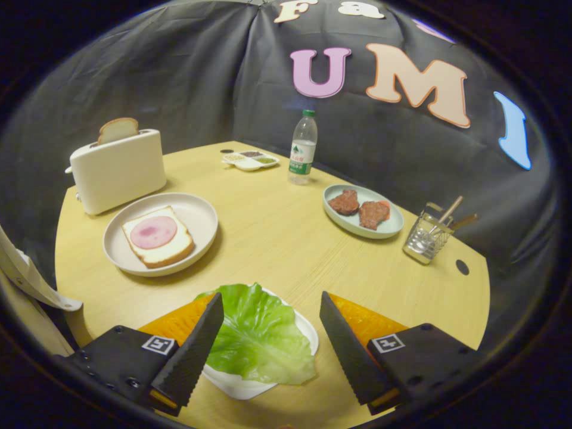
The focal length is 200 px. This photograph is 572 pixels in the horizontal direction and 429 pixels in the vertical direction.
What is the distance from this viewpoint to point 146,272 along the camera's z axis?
197 mm

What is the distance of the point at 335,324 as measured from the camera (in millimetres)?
105

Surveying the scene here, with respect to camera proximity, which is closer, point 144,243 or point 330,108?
point 144,243

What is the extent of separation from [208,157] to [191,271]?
54.2cm

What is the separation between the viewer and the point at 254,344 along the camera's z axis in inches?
6.30

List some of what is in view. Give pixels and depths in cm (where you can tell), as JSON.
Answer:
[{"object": "greens", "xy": [260, 336], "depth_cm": 16.9}, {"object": "pink ham slice", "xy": [154, 232], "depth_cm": 26.4}, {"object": "worktop", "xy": [272, 238], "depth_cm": 34.0}, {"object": "small white tray", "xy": [242, 387]}]

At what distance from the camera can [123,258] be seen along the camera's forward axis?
0.219 m

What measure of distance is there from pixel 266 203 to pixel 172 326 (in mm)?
371

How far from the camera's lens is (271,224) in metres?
0.373

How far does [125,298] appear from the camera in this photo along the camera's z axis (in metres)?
0.179

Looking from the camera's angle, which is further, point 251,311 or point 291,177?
point 291,177

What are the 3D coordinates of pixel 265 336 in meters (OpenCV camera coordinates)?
(-0.021, 0.151, 0.170)

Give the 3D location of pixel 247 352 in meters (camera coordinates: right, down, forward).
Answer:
(-0.038, 0.162, 0.149)

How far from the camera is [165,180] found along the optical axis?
0.415m

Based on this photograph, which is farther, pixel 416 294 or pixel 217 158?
pixel 217 158

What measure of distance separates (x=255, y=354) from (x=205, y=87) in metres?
1.128

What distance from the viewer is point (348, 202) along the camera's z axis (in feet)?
1.454

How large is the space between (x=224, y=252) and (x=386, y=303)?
27.7cm
